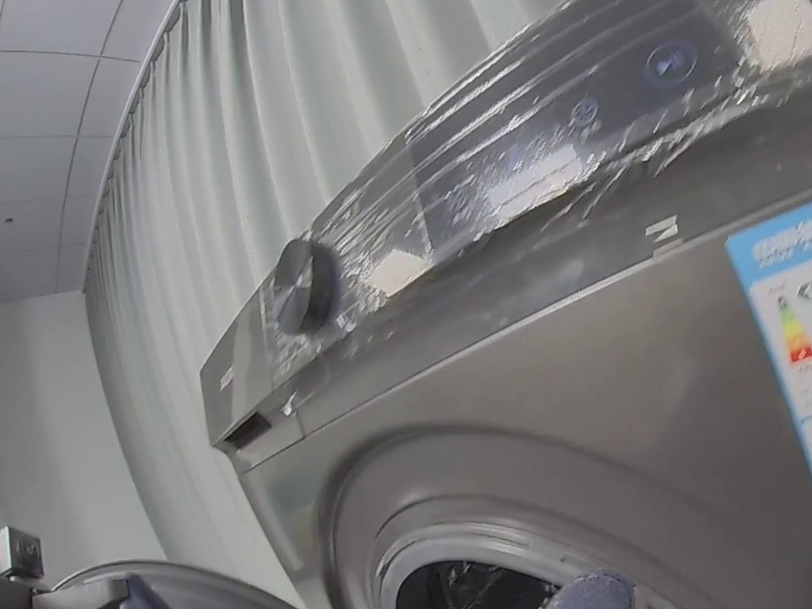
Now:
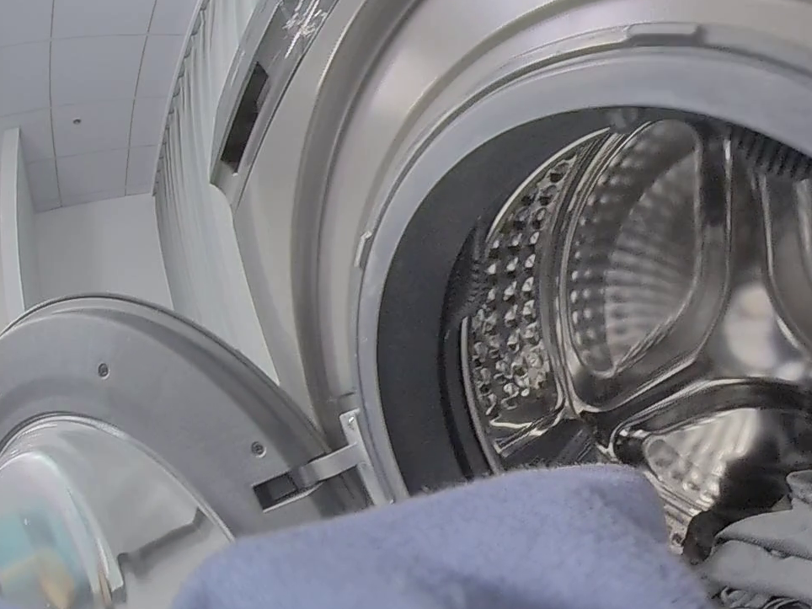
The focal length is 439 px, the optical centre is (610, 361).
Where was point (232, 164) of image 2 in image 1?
[235, 444]
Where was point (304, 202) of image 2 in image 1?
[317, 510]
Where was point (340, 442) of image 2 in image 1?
out of view
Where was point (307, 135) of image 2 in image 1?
[314, 476]
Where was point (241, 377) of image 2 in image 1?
out of view
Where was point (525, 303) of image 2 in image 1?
hidden
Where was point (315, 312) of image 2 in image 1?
[334, 571]
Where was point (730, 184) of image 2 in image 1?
hidden
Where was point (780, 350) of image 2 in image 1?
hidden
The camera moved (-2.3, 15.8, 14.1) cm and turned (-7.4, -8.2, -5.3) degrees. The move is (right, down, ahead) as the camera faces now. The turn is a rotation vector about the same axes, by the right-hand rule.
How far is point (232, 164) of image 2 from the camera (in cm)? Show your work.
Match in image 1: (235, 444)
Lens distortion: too large to triangulate
Depth ≈ 26.3 cm
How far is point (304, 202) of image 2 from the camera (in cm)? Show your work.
Match in image 1: (317, 510)
Lens distortion: too large to triangulate
Depth ≈ 22.4 cm
